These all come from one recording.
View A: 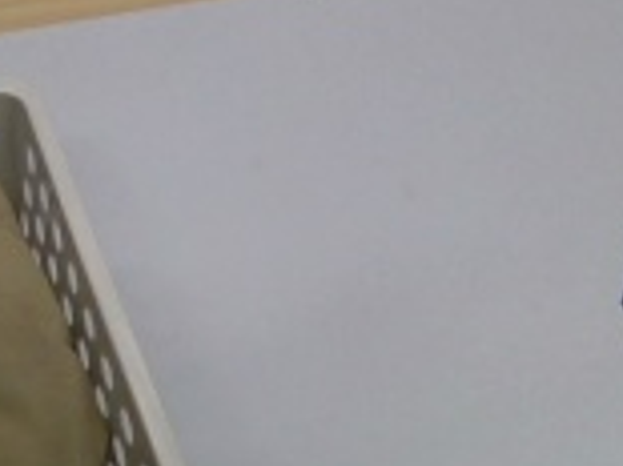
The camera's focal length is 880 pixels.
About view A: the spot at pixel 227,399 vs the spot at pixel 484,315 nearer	spot at pixel 227,399
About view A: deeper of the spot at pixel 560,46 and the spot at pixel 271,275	spot at pixel 560,46
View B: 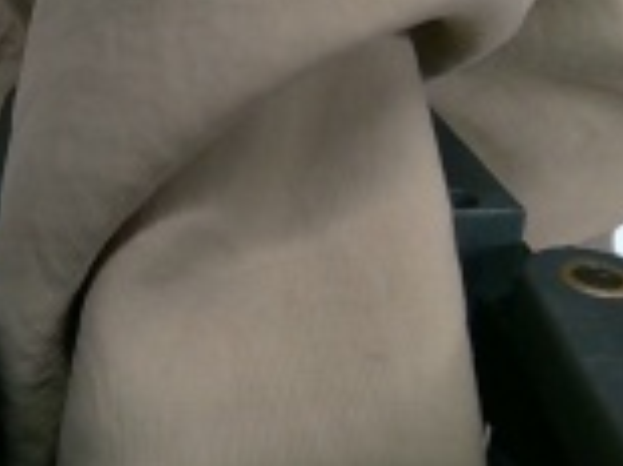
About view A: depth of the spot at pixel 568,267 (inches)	14.8
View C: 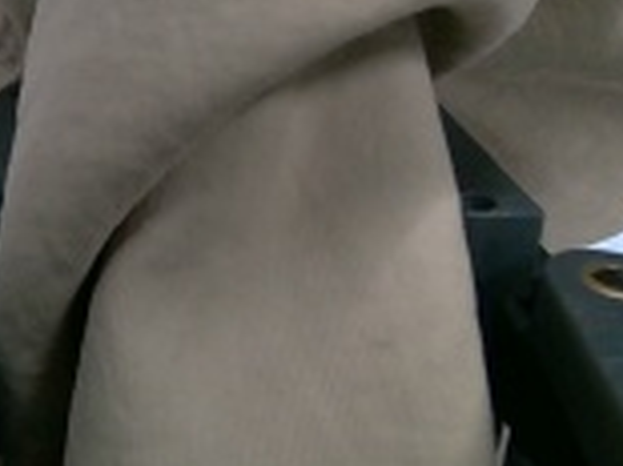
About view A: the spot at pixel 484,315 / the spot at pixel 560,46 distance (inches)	7.3
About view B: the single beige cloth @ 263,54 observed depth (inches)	2.4
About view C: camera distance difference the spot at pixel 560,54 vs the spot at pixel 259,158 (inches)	1.4
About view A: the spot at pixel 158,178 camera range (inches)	13.8
